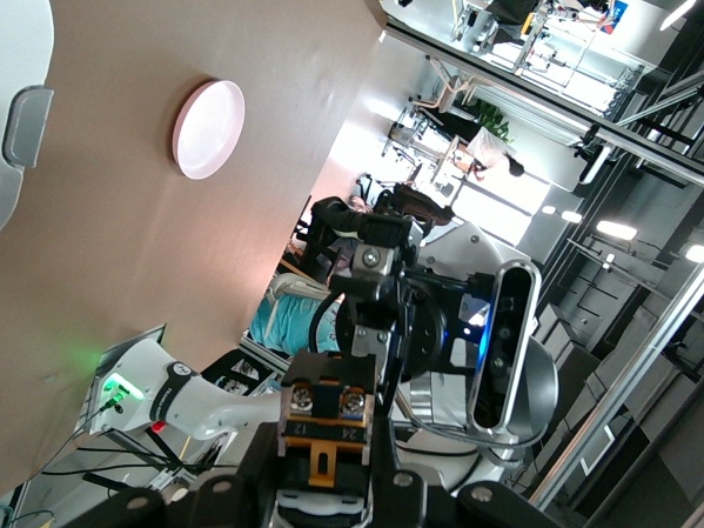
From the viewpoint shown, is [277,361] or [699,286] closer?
[699,286]

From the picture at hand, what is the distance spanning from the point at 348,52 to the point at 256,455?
1238 millimetres

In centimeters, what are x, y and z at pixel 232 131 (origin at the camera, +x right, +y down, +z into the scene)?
(-22.7, -25.2, 86.8)

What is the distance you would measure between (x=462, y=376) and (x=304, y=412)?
0.195m

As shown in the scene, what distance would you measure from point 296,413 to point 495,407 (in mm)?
190

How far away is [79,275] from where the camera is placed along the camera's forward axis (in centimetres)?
69.3

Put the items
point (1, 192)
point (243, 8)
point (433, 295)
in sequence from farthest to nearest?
point (243, 8), point (1, 192), point (433, 295)

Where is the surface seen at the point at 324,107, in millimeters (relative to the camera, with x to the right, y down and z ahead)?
(-74, -428, 1256)

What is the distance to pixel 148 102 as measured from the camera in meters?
0.648

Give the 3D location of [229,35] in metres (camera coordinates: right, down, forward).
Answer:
(-0.198, -0.368, 0.739)

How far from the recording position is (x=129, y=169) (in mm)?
679

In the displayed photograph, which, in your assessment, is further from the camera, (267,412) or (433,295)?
(267,412)

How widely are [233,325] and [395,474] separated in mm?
1423

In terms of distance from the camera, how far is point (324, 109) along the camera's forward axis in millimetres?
1265

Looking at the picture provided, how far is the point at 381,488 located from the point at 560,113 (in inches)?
54.79

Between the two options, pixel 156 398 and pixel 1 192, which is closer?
pixel 1 192

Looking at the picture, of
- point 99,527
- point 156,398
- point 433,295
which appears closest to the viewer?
point 99,527

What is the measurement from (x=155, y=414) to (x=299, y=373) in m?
0.874

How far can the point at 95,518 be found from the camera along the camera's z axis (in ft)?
0.335

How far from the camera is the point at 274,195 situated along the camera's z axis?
4.093ft

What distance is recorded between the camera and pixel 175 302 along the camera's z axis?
103.3cm

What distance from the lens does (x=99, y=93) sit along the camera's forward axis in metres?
0.564

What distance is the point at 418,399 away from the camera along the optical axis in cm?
31.2
